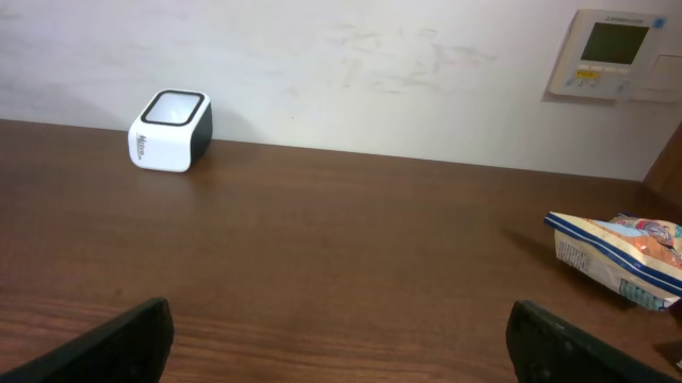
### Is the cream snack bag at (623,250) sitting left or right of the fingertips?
right

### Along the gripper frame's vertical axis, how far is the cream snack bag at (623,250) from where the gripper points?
down: 117 mm

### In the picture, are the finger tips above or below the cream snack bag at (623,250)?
below

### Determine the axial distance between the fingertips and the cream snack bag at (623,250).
approximately 204 mm

